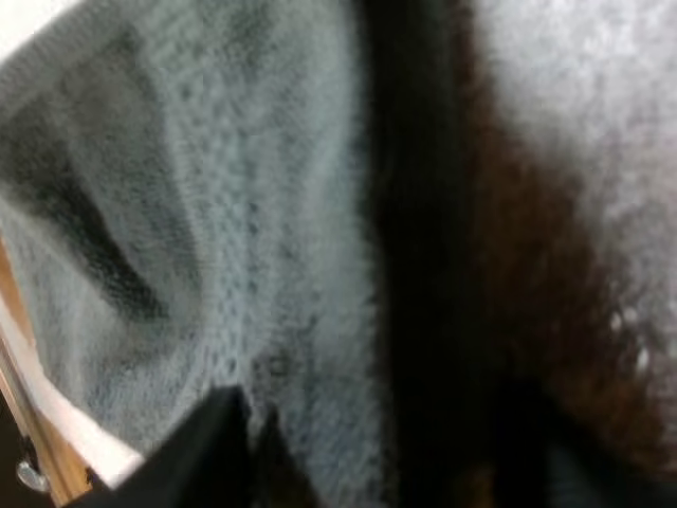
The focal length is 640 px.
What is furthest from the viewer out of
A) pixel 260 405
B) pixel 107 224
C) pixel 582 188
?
pixel 107 224

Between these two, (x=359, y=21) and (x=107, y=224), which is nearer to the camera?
(x=359, y=21)

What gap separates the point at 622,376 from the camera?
0.289 ft

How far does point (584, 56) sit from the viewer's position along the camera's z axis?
0.081m

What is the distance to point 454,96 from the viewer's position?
0.295 ft

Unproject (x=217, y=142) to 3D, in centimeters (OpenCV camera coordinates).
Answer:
(-2.3, -2.2, 11.7)

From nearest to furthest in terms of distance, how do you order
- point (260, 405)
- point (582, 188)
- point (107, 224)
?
point (582, 188)
point (260, 405)
point (107, 224)

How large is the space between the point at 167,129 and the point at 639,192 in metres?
0.088

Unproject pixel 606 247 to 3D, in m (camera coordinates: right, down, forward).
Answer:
(0.036, -0.002, 0.089)

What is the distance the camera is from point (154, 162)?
139 mm

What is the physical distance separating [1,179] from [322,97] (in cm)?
10.6

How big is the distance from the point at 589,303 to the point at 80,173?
122 mm

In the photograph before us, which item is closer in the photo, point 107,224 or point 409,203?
point 409,203

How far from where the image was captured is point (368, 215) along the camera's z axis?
0.092 m

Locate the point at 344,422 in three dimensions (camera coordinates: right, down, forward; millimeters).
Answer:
(0, 24, 96)

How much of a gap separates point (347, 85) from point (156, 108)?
0.178 ft

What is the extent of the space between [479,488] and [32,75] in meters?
0.127

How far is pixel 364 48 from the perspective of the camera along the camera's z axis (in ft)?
0.292

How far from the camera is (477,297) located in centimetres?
9.9

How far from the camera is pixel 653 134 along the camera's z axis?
79mm

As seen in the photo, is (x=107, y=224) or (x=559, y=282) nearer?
(x=559, y=282)

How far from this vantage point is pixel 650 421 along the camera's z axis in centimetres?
8.8
